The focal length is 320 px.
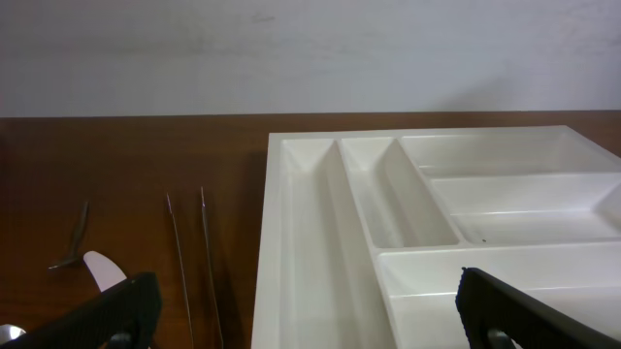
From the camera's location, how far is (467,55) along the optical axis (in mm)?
569

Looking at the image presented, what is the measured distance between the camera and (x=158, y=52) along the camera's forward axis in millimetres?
549

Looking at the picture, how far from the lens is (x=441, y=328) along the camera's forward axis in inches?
9.93

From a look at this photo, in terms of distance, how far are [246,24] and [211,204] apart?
32.6cm

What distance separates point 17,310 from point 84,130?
37.3 cm

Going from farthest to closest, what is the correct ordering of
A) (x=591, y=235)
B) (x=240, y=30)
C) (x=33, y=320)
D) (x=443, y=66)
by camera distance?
(x=443, y=66) > (x=240, y=30) > (x=591, y=235) > (x=33, y=320)

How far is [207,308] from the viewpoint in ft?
0.875

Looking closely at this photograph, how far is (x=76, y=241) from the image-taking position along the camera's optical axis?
0.329 m

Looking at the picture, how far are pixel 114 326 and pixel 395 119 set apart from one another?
1.880 ft

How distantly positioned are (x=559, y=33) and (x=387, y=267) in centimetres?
58.1

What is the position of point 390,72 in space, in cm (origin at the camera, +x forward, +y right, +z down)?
(58.1, 14.6, -19.1)

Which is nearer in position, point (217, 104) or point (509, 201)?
point (509, 201)

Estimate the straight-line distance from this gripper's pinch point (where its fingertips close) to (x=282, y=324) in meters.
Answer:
0.173

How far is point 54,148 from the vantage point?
0.490 m

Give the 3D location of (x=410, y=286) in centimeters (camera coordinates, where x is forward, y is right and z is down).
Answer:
(27.2, 8.6, 9.6)

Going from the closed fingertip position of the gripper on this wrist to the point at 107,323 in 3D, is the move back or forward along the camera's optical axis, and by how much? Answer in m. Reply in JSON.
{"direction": "back", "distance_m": 0.024}

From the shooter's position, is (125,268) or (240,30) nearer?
(125,268)

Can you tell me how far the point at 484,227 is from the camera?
13.61 inches

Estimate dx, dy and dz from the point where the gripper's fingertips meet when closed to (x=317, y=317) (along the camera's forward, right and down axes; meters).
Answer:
(0.167, 0.006, 0.085)

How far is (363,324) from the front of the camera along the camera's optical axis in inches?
10.05

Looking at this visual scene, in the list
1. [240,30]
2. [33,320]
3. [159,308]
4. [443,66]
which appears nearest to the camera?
[159,308]

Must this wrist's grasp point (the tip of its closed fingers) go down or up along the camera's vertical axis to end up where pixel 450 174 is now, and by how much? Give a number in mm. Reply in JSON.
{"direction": "up", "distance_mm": 36}

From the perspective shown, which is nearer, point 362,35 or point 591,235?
point 591,235

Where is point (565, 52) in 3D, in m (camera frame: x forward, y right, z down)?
(0.572, 0.466, -0.225)

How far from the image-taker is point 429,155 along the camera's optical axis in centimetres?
43.2

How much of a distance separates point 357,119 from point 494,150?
0.240 meters

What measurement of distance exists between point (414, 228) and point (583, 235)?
0.598ft
